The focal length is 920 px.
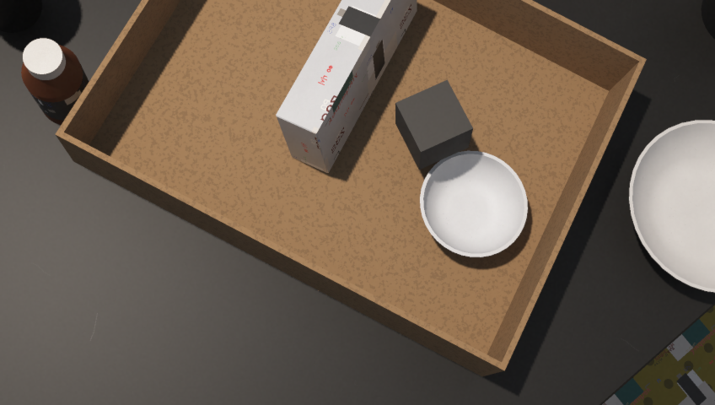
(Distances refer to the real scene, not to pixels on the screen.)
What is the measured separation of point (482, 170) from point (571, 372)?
192mm

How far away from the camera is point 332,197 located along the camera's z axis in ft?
2.668

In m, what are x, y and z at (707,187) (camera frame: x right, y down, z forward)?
(0.324, -0.014, 0.852)

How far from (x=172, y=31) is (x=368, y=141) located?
0.204 m

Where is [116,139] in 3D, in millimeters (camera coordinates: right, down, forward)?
(-211, -55, 806)

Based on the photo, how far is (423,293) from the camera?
31.53 inches

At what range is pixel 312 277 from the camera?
0.752m

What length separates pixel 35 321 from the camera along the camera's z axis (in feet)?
2.507

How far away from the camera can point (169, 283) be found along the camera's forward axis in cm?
78.3

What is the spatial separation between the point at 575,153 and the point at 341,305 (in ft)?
0.847

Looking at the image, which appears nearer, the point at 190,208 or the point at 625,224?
the point at 190,208

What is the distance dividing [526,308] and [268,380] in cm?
22.3

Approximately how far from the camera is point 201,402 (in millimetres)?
762

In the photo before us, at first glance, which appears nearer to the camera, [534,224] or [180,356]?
[180,356]

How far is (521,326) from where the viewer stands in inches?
28.71

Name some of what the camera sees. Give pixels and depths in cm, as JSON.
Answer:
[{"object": "bottle", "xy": [52, 78], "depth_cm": 72.5}, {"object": "block", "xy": [432, 124], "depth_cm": 75.9}, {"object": "bowl", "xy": [473, 203], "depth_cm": 82.1}]

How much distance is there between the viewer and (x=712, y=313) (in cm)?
166.0
